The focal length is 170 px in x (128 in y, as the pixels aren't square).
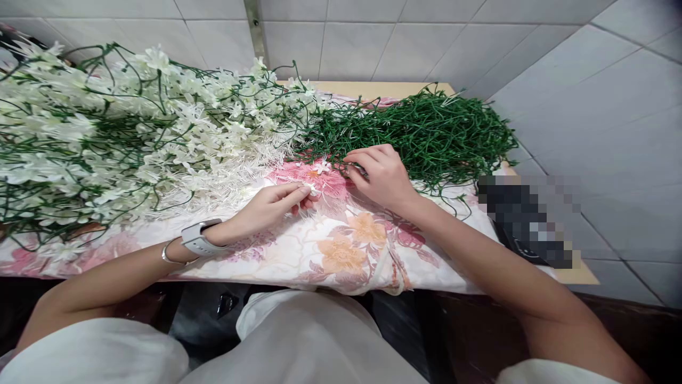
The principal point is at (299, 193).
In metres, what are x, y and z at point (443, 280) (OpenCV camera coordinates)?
(0.193, 0.155, 0.223)

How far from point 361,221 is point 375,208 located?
3.7 cm

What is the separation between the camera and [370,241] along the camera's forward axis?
0.240 m

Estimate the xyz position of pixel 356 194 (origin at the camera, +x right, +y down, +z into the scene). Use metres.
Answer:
(0.099, 0.005, 0.283)

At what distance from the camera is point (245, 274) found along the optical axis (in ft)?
0.736

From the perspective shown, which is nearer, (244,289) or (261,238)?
(261,238)

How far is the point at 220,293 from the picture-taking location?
0.517 m

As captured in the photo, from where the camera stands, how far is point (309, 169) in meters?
0.307

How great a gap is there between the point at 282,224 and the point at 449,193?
0.953 feet

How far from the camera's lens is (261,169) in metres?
0.300

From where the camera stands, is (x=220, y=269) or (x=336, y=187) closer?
(x=220, y=269)

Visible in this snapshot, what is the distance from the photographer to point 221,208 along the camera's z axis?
0.269 m

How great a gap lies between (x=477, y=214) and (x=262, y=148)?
0.379m

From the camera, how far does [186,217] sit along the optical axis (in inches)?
10.16

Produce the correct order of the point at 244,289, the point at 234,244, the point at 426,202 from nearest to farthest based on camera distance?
the point at 426,202 < the point at 234,244 < the point at 244,289

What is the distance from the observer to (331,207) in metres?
0.269

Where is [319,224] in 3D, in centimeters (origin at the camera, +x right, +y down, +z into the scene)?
(3.2, 6.5, 25.5)

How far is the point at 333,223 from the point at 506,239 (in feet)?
0.916

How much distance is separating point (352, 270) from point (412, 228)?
122 mm

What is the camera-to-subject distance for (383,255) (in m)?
0.231

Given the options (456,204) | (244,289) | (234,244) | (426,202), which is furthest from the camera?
(244,289)

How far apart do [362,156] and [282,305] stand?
0.390 meters
